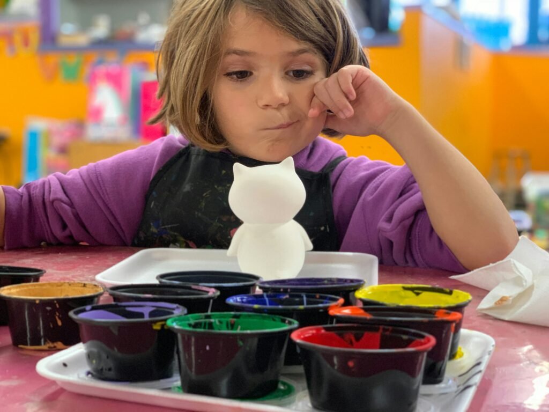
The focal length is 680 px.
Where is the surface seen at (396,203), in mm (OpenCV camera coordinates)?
(183, -4, 1024)

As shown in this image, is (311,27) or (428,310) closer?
(428,310)

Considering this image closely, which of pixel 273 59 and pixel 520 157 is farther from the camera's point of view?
pixel 520 157

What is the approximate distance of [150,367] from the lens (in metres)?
0.44

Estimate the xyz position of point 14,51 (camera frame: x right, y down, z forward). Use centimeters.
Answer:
(-157, -93, 412)

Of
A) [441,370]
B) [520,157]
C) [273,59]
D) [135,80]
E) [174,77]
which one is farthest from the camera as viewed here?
[520,157]

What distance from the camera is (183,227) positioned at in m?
1.17

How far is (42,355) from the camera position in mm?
528

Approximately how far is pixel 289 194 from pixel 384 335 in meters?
0.42

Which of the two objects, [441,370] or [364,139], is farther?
[364,139]

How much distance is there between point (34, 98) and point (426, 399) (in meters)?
4.06

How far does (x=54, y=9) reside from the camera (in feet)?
13.6

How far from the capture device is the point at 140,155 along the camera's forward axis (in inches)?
48.7

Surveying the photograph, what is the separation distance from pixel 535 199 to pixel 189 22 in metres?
2.70

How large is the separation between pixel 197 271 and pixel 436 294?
230mm

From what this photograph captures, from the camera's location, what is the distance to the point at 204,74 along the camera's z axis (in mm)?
1025

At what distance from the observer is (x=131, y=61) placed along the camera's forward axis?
3.85 meters

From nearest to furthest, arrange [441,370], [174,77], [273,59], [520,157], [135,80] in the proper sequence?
[441,370]
[273,59]
[174,77]
[135,80]
[520,157]

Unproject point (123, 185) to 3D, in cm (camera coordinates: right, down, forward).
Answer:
(-26, -4, 120)

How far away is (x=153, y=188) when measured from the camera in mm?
1196

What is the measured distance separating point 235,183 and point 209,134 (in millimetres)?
303

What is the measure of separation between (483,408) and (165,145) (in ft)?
3.00

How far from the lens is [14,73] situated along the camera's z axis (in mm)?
4117
